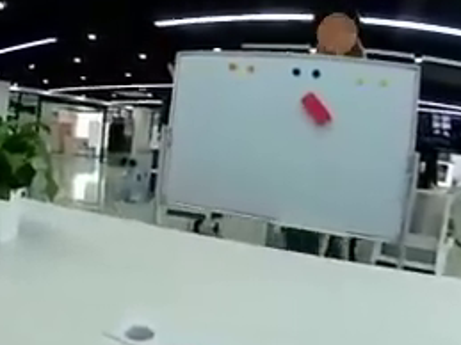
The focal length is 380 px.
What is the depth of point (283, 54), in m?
1.235
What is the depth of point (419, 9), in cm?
301.8
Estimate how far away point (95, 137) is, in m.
4.954
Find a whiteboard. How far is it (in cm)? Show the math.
Position in the image: (248, 153)
Endpoints: (282, 224), (301, 56)
Apparent size = √((301 − 282)² + (224 − 56)²) = 169 px
Real size ≈ 59.4 cm
Depth = focal length × real size / apparent size = 380 × 59.4 / 169 = 133.6 cm
